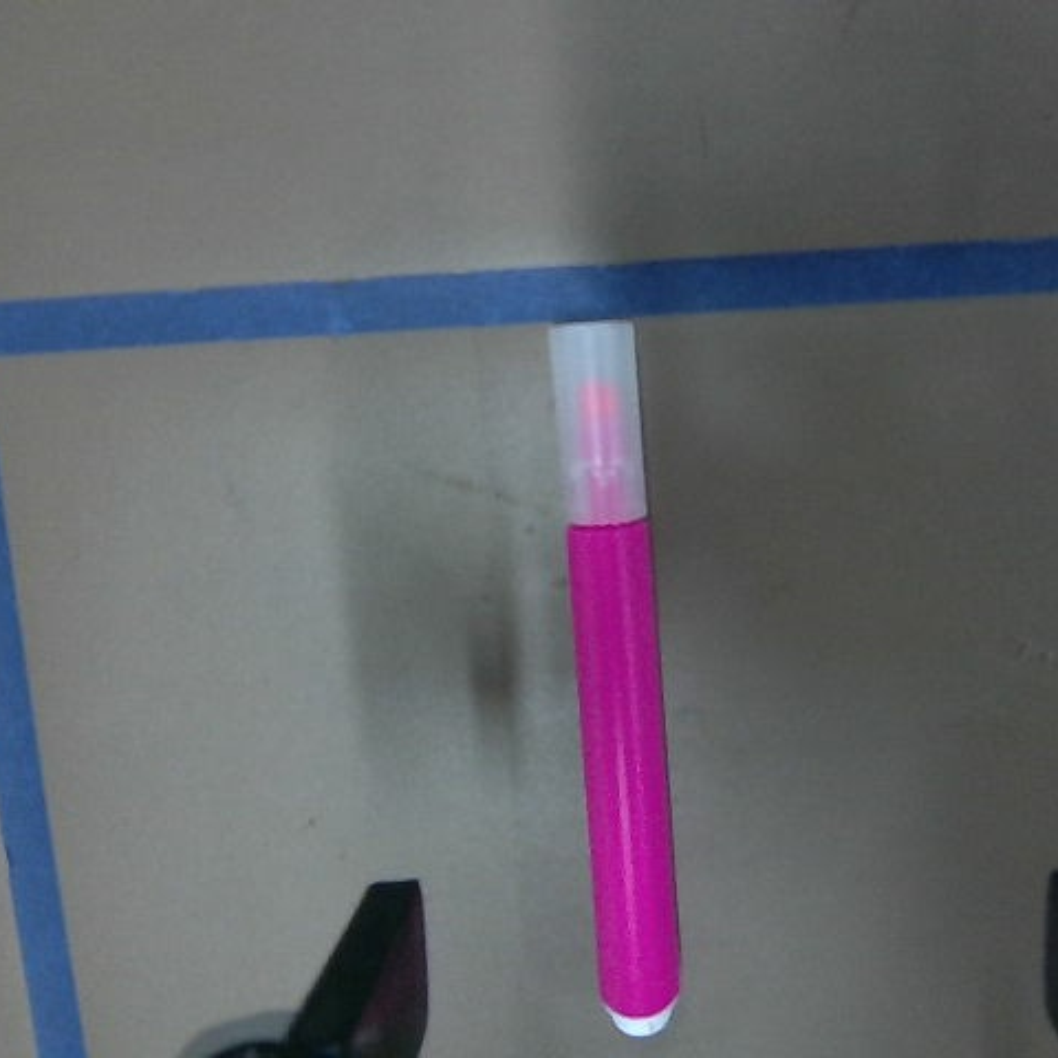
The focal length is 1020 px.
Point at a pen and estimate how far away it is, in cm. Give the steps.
Pixel: (591, 353)
Endpoints: (578, 682), (659, 676)
Size in pixels = sqrt((659 - 578)^2 + (682 - 676)^2) = 81 px
Physical size: about 1.2 cm
Distance = focal length * physical size / size in pixels = 1020 * 1.2 / 81 = 15.1 cm
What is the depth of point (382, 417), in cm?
17.9
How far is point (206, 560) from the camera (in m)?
0.182
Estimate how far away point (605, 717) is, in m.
0.147
